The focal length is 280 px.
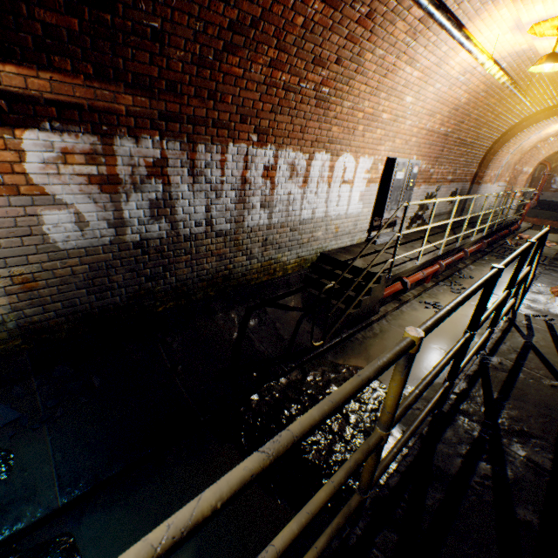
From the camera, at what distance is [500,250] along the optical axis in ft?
35.7

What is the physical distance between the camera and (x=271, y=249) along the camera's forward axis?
485 centimetres

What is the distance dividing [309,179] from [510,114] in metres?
7.89

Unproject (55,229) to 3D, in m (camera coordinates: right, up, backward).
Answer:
(-2.20, 0.48, -2.75)

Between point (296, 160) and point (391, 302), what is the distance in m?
3.50

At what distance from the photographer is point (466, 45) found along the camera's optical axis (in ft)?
12.3

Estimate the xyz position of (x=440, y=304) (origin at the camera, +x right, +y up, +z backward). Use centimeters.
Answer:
(356, -57, -614)

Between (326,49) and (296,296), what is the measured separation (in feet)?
12.0

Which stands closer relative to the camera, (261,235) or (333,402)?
(333,402)

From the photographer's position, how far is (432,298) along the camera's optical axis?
21.4 ft

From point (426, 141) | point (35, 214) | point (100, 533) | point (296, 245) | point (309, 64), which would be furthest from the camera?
point (426, 141)

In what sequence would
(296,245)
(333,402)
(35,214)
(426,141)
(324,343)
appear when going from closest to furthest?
1. (333,402)
2. (35,214)
3. (324,343)
4. (296,245)
5. (426,141)

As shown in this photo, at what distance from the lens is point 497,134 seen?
30.8 feet

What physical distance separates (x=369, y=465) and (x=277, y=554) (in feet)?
2.12

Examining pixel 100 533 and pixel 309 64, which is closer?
pixel 100 533

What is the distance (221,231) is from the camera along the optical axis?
4027 mm

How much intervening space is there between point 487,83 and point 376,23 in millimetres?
4190

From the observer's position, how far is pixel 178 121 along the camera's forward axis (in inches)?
121

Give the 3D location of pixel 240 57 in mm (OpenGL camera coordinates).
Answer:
(-423, 2420, -3043)

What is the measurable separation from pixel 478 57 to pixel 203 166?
4317mm

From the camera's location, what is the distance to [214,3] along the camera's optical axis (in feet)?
8.37

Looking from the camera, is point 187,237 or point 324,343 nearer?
point 187,237

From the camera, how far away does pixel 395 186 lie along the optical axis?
6.29 m
